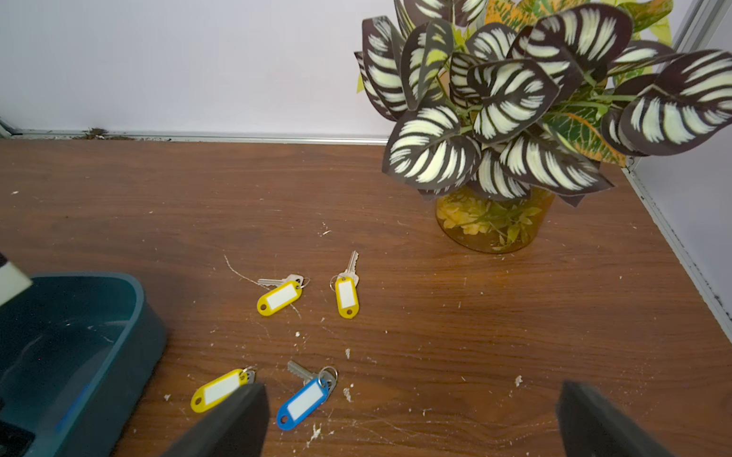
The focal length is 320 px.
estimated depth of point (718,382): 26.7 cm
camera-to-point (589,64) distance: 16.6 cm
point (345,161) compared to point (482,57), nearer: Point (482,57)
point (332,269)-point (328,190) closer to camera: Point (332,269)
point (589,64) / point (332,269) distance: 32.4 cm
point (433,208) depth estimate: 46.1 cm
